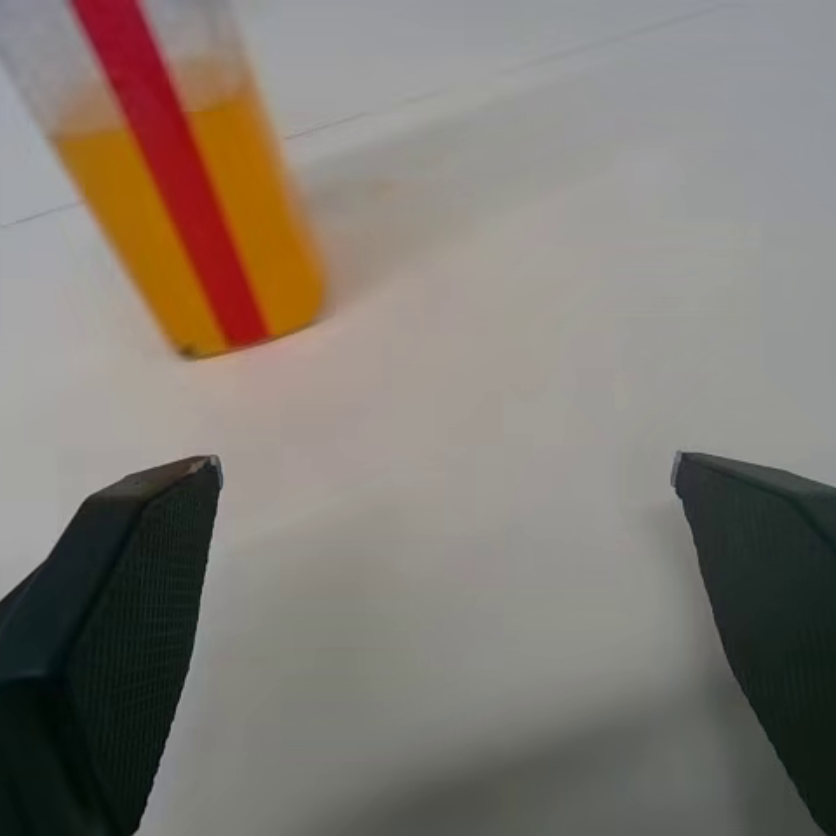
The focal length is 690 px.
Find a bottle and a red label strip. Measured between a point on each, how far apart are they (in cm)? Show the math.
Bottle: at (138, 87), depth ≈ 13.1 cm
Red label strip: at (115, 25), depth ≈ 12.4 cm
Offset in the image plane ≈ 0.8 cm
Depth offset = 13.1 − 12.4 = 0.7 cm
Straight-line distance = √(offset in the image plane² + depth offset²) = √(0.8² + 0.7²) = 1.1 cm
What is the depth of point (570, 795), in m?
0.09
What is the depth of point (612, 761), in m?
0.09
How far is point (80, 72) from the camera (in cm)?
12.9
